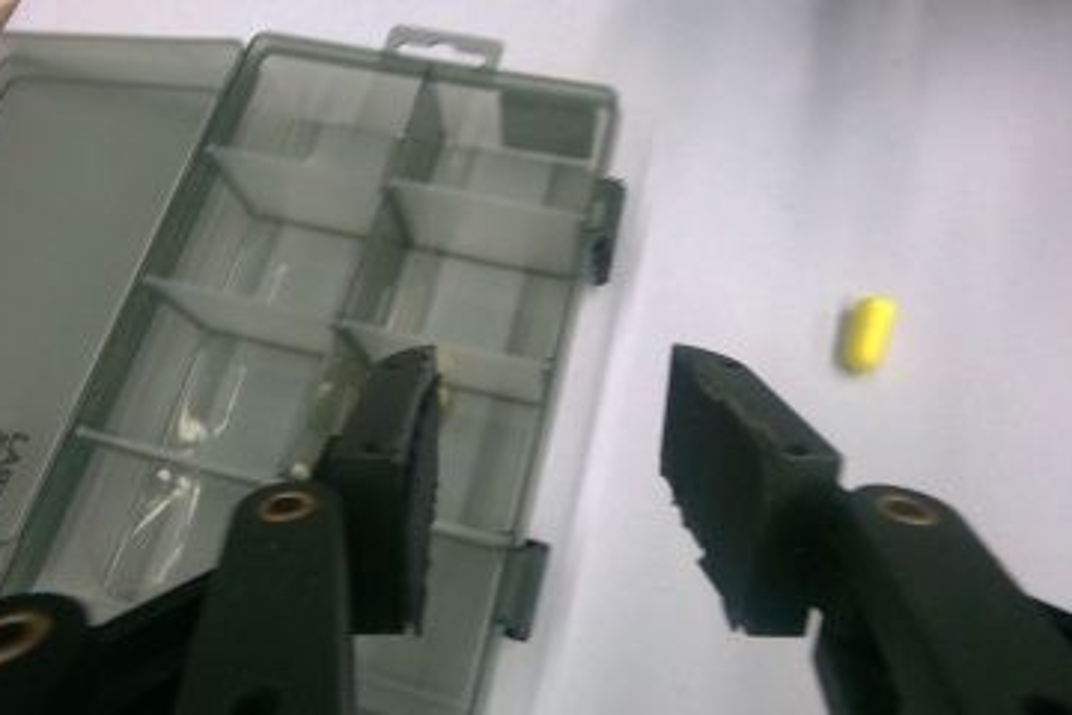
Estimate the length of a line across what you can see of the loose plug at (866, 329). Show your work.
True size: about 2.6 cm
Edges: (853, 370), (878, 296)
Apparent size = sqrt((878 - 853)^2 + (370 - 296)^2) = 78 px
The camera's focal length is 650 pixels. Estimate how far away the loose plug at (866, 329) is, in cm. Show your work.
Distance = focal length * true size / apparent size = 650 * 2.6 / 78 = 21.7 cm
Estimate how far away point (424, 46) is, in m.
0.23
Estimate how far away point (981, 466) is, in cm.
21.0
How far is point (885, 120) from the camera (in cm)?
25.2
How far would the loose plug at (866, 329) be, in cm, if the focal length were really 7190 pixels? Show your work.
Distance = focal length * true size / apparent size = 7190 * 2.6 / 78 = 239.7 cm
